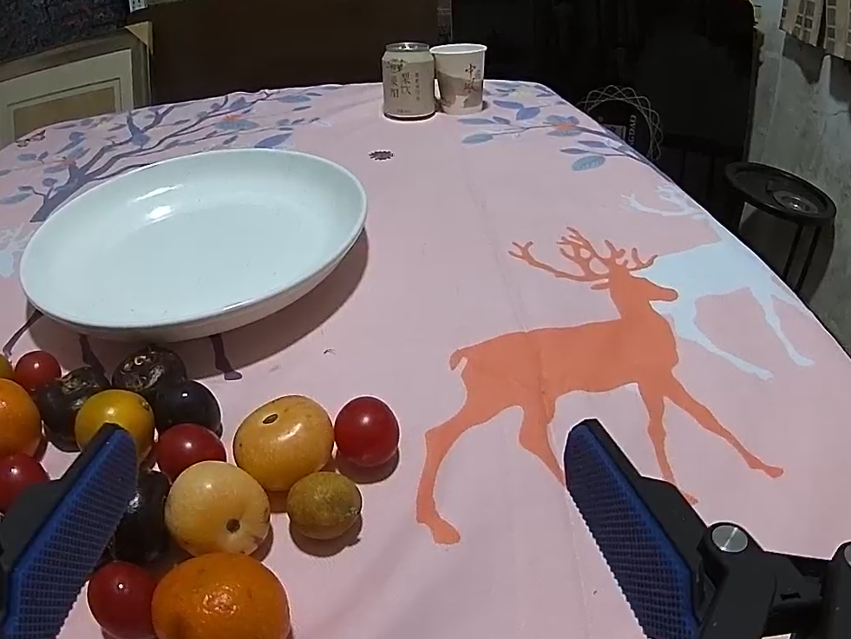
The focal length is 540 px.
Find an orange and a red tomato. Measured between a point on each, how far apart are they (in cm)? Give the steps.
Orange: at (221, 615), depth ≈ 13.6 cm
Red tomato: at (366, 427), depth ≈ 21.8 cm
Offset in the image plane ≈ 6.1 cm
Depth offset = 21.8 − 13.6 = 8.2 cm
Straight-line distance = √(offset in the image plane² + depth offset²) = √(6.1² + 8.2²) = 10.2 cm
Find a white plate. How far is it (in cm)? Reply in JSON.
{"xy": [187, 247], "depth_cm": 39.0}
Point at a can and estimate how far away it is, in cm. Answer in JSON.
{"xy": [409, 70], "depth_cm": 61.2}
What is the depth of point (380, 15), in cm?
136.9
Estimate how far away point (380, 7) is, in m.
1.358
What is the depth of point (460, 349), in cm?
28.8
